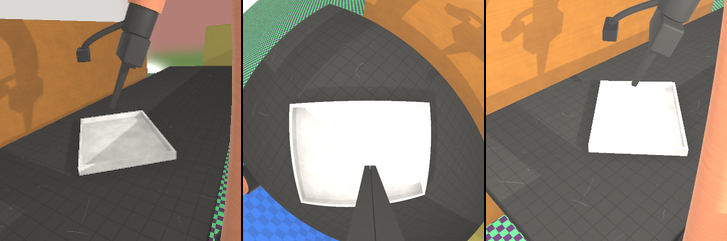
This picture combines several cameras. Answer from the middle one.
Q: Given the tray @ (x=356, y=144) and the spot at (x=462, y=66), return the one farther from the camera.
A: The spot at (x=462, y=66)
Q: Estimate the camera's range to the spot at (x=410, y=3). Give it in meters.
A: 0.24 m
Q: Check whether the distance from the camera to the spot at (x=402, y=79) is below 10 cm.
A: No
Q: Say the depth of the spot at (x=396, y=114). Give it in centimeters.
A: 22 cm
